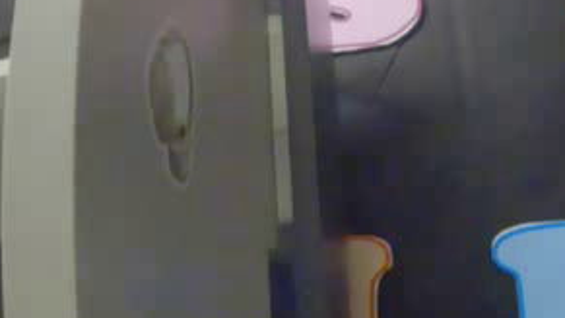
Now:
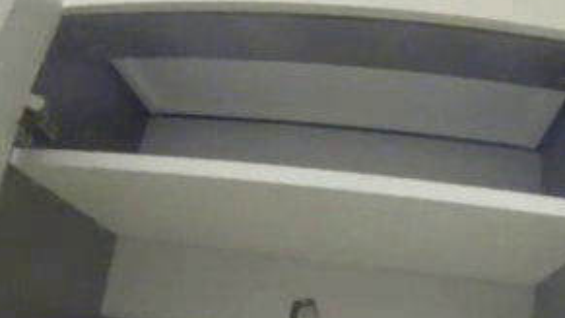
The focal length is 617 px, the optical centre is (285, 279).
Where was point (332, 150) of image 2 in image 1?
hidden
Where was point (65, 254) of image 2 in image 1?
out of view
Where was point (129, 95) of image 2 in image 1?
out of view
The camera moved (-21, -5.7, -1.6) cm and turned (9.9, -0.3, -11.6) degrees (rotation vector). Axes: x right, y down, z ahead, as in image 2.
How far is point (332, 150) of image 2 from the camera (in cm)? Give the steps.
In image 1: hidden, so can't triangulate
Depth by eye ≈ 68.3 cm
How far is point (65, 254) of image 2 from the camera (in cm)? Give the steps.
In image 1: out of view, so can't triangulate
Depth by eye ≈ 58.4 cm
